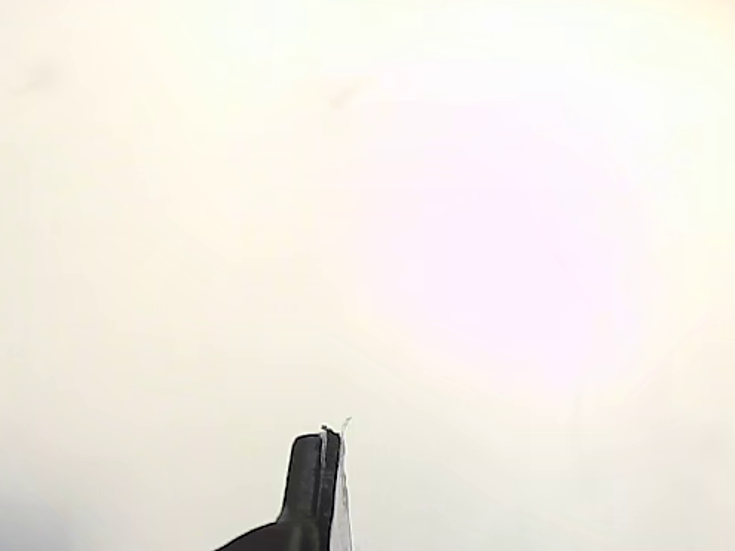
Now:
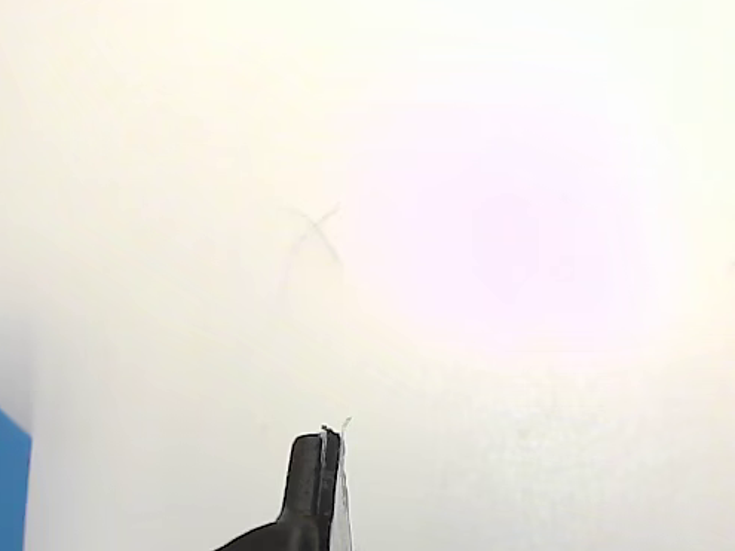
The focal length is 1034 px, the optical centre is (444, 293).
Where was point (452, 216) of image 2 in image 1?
[454, 438]
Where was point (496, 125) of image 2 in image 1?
[499, 349]
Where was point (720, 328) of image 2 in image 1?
[688, 544]
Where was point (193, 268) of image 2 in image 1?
[221, 474]
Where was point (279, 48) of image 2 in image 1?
[301, 261]
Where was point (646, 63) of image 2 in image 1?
[644, 284]
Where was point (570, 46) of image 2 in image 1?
[574, 268]
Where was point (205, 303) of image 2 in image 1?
[231, 508]
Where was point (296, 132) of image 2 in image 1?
[315, 350]
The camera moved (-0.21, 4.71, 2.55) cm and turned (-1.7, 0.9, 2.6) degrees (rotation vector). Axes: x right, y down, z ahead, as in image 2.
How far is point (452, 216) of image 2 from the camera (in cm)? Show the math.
In image 1: (454, 438)
Lens distortion: small
With the camera's turn undone = (454, 438) rotated by (1.7, -0.9, -2.6) degrees = (444, 407)
Shift in y = 407 − 216 = 191 px
Pixels from centre = 407 − 293 = 114 px
Depth = (focal length × move down − pixels from centre × move ahead) ÷ shift = (1034 × 4.71 − 114 × 2.55) ÷ 191 = (4870.14 − 290.7) ÷ 191 = 4579.44 ÷ 191 = 24.0 cm
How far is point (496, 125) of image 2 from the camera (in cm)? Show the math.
In image 1: (499, 349)
Lens distortion: small
With the camera's turn undone = (499, 349) rotated by (1.7, -0.9, -2.6) degrees = (484, 316)
Shift in y = 316 − 125 = 191 px
Pixels from centre = 316 − 293 = 23 px
Depth = (focal length × move down − pixels from centre × move ahead) ÷ shift = (1034 × 4.71 − 23 × 2.55) ÷ 191 = (4870.14 − 58.65) ÷ 191 = 4811.49 ÷ 191 = 25.2 cm
